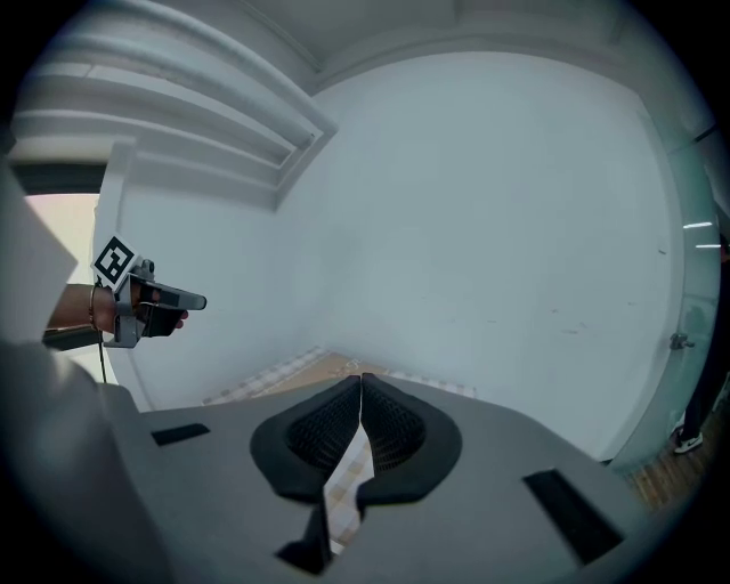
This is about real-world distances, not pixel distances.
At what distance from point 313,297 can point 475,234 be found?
85.4 cm

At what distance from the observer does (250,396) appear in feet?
1.54

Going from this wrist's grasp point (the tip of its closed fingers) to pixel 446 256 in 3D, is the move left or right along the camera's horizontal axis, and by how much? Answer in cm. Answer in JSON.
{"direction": "right", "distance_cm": 33.8}

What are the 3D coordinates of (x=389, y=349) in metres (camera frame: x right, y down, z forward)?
(0.121, 0.282, 0.786)

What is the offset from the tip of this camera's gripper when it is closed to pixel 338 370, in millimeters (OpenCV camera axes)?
(-99, 283, 576)

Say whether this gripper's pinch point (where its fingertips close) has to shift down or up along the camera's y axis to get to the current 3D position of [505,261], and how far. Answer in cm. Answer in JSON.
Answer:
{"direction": "up", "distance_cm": 16.0}

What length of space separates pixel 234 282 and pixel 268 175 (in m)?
0.76

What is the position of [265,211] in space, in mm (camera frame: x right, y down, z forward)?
(-649, -516, 998)

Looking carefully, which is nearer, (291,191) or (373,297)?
(373,297)

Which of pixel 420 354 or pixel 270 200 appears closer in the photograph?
pixel 420 354

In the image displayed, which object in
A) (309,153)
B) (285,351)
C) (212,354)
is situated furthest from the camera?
(285,351)

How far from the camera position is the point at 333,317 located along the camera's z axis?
35.93 inches

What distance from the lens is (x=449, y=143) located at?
0.57 m

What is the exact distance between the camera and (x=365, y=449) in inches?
13.12

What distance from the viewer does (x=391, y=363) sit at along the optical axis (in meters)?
0.78

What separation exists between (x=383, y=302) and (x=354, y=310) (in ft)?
0.53

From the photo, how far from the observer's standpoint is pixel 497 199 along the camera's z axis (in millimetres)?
530

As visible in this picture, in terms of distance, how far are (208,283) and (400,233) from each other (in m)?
1.00

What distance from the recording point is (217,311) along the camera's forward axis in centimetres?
78.2

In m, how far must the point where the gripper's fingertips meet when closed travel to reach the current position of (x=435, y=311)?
0.66

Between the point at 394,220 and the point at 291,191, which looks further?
the point at 291,191

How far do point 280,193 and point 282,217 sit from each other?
7.63 inches

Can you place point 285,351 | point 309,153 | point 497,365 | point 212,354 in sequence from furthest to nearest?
point 285,351 → point 309,153 → point 212,354 → point 497,365

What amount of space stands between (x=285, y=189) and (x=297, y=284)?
2.174 feet

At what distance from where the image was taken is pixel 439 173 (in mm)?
619

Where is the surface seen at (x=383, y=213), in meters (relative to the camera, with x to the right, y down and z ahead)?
(0.092, -0.346, 0.750)

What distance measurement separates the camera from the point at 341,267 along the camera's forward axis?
87.0 cm
